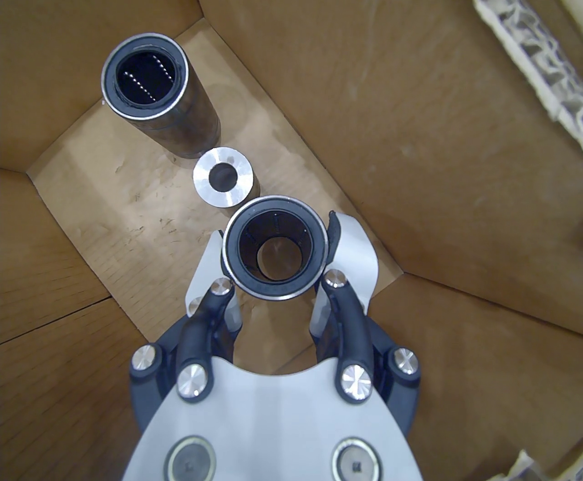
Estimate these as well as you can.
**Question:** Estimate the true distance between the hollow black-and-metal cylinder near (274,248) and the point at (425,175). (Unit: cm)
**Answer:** 12.3cm

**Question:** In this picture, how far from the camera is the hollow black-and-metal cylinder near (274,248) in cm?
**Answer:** 18.5cm

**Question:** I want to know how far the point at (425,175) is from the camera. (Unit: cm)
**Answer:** 9.0cm

